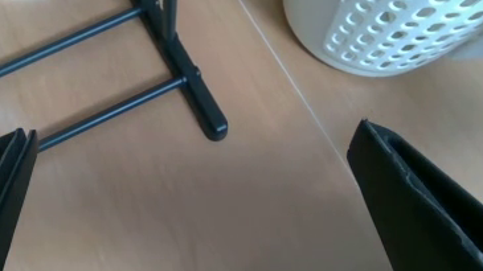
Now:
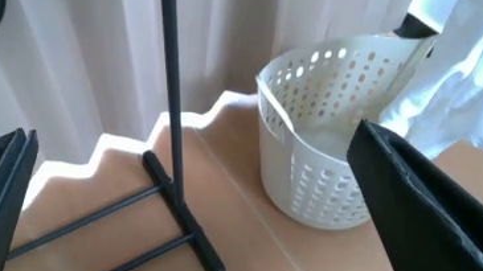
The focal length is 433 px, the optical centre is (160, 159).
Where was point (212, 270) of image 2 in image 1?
[210, 126]
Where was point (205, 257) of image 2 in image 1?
[202, 108]
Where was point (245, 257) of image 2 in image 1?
[254, 109]
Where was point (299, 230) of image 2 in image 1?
[329, 76]
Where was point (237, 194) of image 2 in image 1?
[248, 24]
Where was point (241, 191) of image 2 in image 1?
[254, 19]
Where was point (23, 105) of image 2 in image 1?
out of view
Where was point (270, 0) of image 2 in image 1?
out of view
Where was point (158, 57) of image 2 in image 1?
out of view
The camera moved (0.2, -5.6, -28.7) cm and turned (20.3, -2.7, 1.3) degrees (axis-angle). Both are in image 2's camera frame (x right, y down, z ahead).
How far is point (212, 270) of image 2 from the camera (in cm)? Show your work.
In image 1: (210, 126)
Lens distortion: small
Corrected for the turn = (210, 126) rotated by (-20.3, 2.7, -1.3) degrees = (234, 282)
Parallax in x = 234 - 212 = 22 px
Pixels from centre = 234 - 160 = 74 px
Depth = (focal length × move right - pixels from centre × move ahead) / parallax = (433 × 0.2 - 74 × (-28.7)) / 22 = (86.6 - (-2123.8)) / 22 = 2210.4 / 22 = 100.5 cm
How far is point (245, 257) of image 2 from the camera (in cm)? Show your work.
In image 1: (254, 109)
Lens distortion: small
Corrected for the turn = (254, 109) rotated by (-20.3, 2.7, -1.3) degrees = (279, 263)
Parallax in x = 279 - 245 = 34 px
Pixels from centre = 279 - 160 = 119 px
Depth = (focal length × move right - pixels from centre × move ahead) / parallax = (433 × 0.2 - 119 × (-28.7)) / 34 = (86.6 - (-3415.3)) / 34 = 3501.9 / 34 = 103.0 cm
